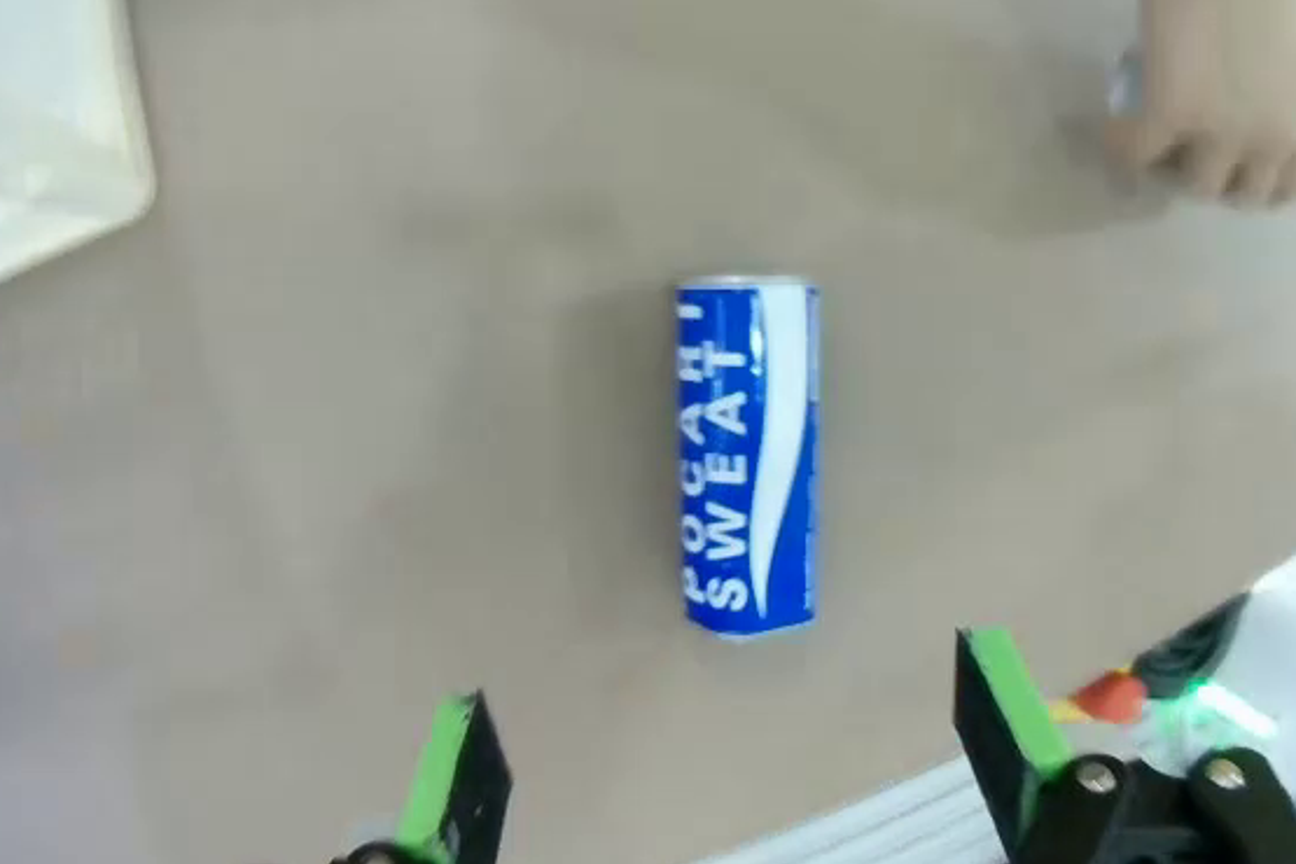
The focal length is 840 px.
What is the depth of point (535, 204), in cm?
31.3
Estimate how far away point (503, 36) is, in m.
0.296
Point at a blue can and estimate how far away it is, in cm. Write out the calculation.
Pixel: (746, 454)
Opposite edges: (748, 276), (748, 636)
Size in pixels = 636 − 276 = 360 px
True size ≈ 13.1 cm
Distance from the camera = focal length × true size ÷ size in pixels = 840 × 13.1 ÷ 360 = 30.6 cm
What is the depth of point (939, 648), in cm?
40.1
